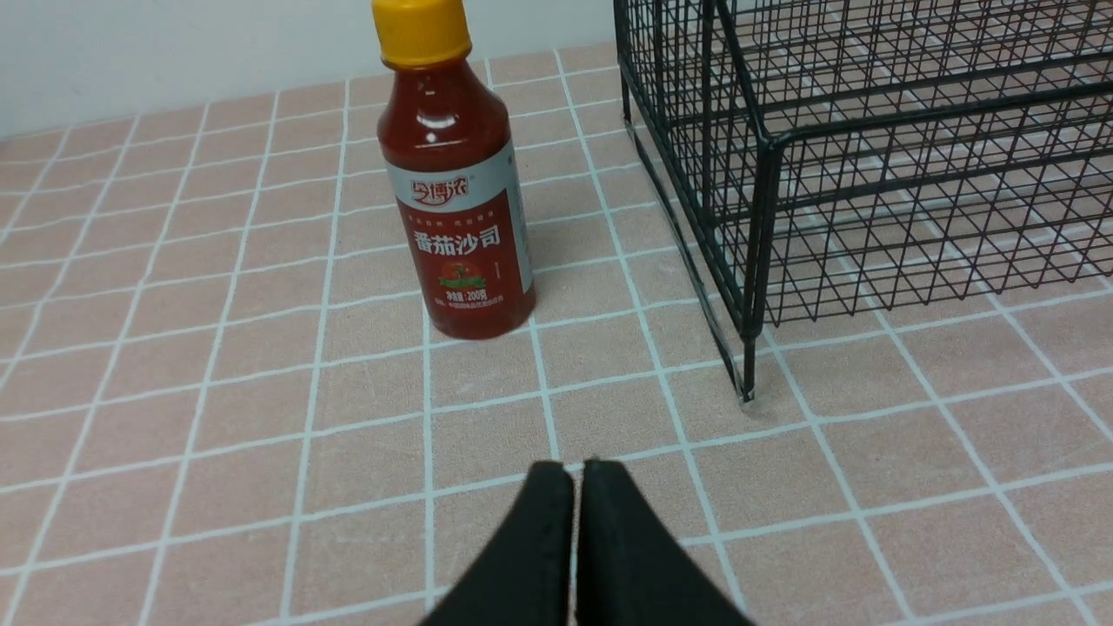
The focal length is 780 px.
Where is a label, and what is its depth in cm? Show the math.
Position in the image: (461, 230)
Opposite edges: (409, 241), (523, 220)
Size in pixels = sqrt((523 - 409)^2 + (241 - 220)^2) = 116 px
Real size ≈ 4.6 cm
Distance = focal length * real size / size in pixels = 780 * 4.6 / 116 = 30.9 cm
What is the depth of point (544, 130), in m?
0.467
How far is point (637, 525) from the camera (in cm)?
9.4
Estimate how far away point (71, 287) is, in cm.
39.4
